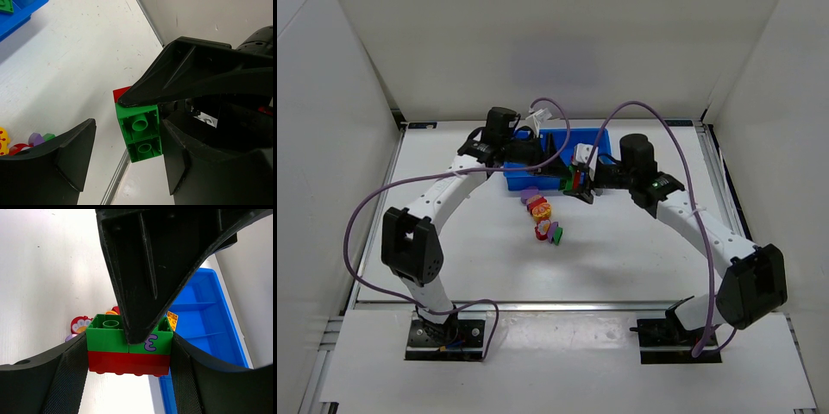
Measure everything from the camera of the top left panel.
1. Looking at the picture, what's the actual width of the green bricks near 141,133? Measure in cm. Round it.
About 3 cm, judging by the image.
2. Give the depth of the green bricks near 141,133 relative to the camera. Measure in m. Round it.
The depth is 0.15 m.
